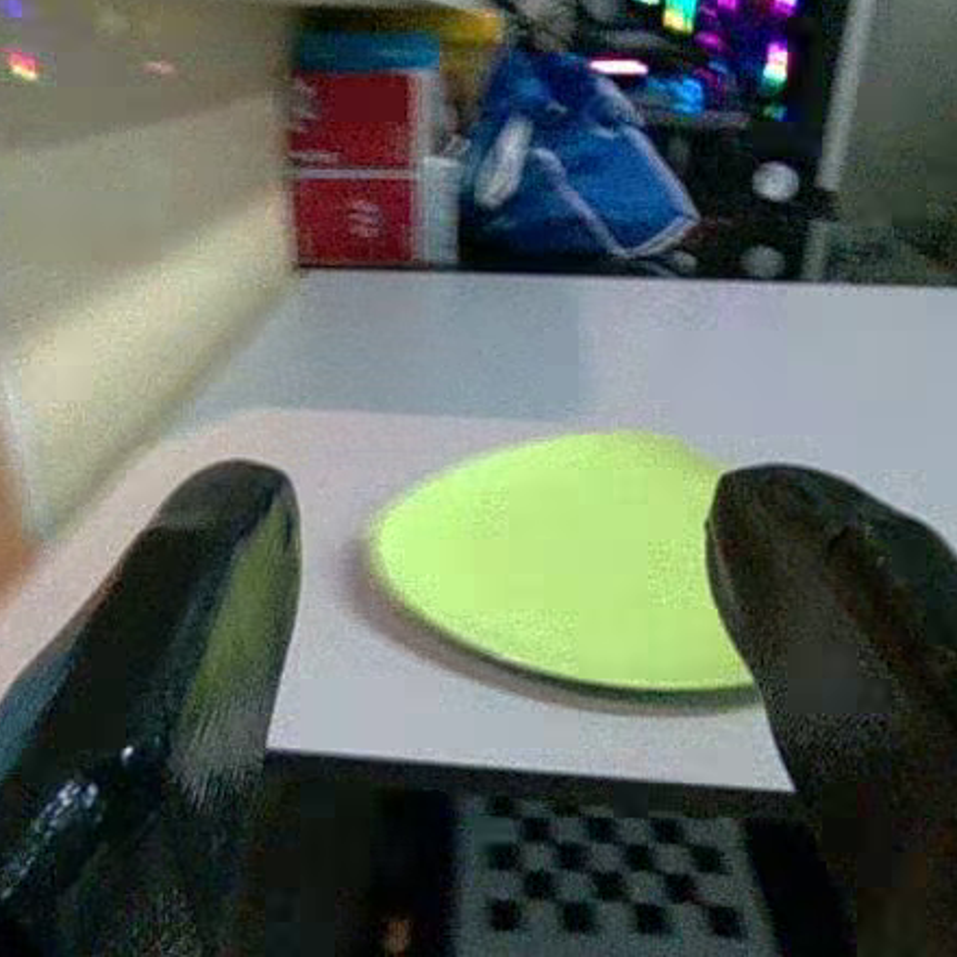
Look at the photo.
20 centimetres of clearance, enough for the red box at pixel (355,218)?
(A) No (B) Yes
B
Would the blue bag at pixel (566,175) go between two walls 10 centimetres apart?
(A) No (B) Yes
A
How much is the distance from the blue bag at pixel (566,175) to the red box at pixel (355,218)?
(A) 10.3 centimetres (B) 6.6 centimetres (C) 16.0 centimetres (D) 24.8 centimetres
D
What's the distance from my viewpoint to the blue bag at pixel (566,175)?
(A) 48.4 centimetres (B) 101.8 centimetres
B
